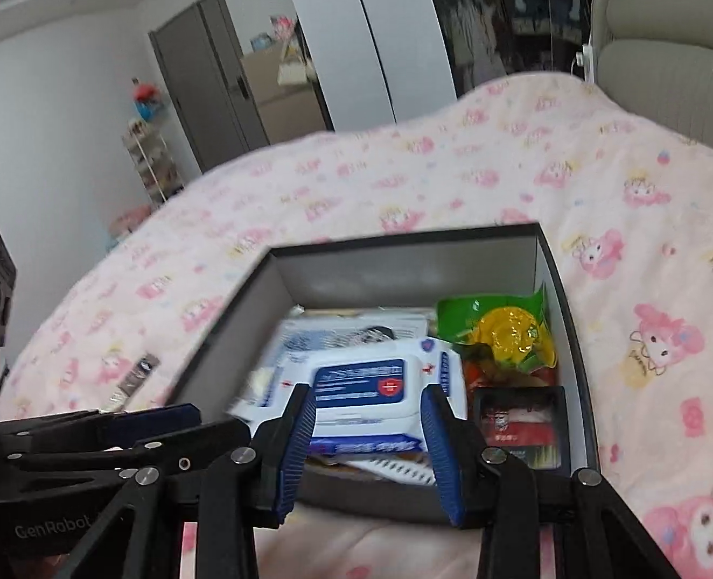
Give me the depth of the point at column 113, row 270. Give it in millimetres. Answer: 815 millimetres.
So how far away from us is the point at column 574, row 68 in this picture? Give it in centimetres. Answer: Estimated at 83.5 centimetres.
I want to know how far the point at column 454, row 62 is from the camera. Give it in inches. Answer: Around 59.8 inches.
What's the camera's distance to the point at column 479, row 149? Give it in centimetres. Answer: Close to 73.1 centimetres.
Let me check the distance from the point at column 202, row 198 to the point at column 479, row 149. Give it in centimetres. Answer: I get 91.6 centimetres.
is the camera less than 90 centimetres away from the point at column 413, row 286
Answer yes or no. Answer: yes
